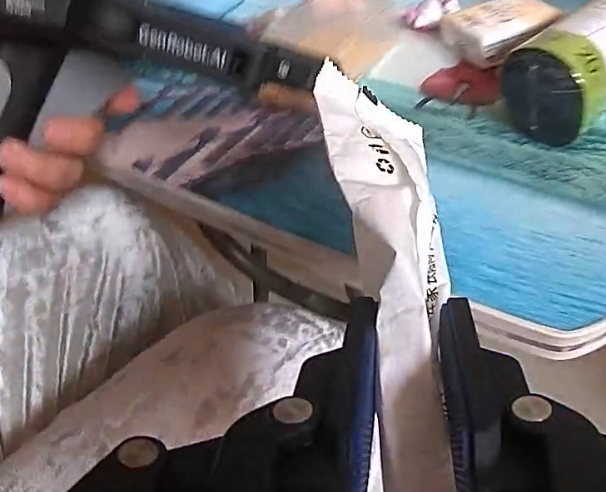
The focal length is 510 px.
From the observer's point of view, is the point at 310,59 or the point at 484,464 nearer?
the point at 484,464

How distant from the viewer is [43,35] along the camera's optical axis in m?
0.172

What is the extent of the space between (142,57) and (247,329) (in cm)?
14.1

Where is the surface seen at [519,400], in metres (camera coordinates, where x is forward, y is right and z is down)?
(0.073, 0.033, 0.025)

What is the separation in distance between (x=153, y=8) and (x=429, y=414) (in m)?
0.165

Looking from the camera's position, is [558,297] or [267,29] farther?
[267,29]

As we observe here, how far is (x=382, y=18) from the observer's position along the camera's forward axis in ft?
1.106

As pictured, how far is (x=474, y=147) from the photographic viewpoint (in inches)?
8.66

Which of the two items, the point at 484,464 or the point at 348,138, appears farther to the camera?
the point at 348,138

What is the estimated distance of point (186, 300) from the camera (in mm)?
419

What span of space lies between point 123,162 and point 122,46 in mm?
121

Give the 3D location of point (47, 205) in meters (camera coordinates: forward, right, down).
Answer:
(0.230, -0.128, -0.016)

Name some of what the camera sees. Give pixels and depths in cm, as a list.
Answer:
- long white paper packet [395,239]: 12.3 cm

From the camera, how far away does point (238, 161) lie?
0.844 feet

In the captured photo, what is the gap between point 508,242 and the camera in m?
0.180

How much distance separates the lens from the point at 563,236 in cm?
17.3

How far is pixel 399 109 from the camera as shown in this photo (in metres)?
0.254

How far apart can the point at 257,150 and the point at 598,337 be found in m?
0.183
